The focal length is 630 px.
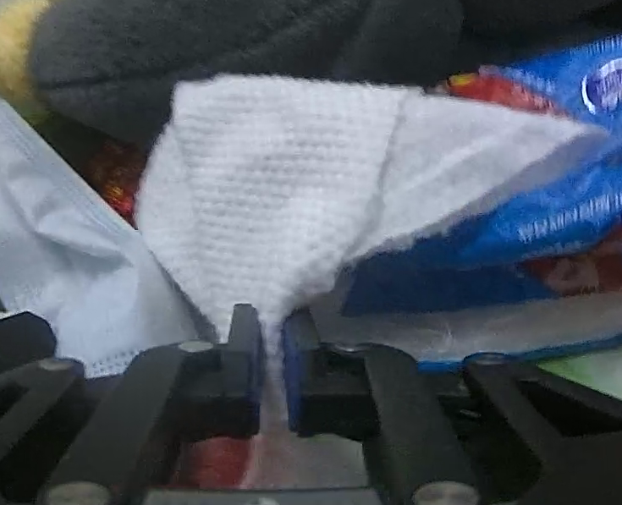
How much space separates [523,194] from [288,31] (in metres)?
0.105

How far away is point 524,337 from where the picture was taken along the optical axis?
7.32 inches

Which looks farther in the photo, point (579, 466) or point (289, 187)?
point (289, 187)

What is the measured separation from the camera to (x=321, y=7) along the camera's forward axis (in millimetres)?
214

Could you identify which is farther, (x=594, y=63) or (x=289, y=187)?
(x=594, y=63)

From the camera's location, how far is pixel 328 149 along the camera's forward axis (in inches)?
6.07

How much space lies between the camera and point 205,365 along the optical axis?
0.102 meters

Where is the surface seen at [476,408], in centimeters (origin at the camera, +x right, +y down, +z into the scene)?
(2.4, 2.3, 8.7)

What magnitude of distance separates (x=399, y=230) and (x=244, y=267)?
40mm

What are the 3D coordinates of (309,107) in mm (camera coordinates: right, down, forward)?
(0, -37, 158)

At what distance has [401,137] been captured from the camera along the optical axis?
150 mm

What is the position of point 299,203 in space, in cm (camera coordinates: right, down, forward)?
(-0.3, -1.2, 15.4)

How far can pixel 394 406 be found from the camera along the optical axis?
83 mm

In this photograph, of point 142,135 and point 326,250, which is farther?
point 142,135

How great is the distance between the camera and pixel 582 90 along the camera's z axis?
0.185 metres

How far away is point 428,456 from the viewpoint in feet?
0.225

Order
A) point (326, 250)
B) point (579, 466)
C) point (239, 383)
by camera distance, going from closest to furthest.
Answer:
point (579, 466) → point (239, 383) → point (326, 250)

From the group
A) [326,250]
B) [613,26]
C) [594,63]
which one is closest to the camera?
[326,250]

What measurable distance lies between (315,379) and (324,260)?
48mm

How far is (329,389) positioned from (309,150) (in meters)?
0.074

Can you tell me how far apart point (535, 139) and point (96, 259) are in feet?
0.442

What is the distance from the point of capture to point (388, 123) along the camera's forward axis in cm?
15.1
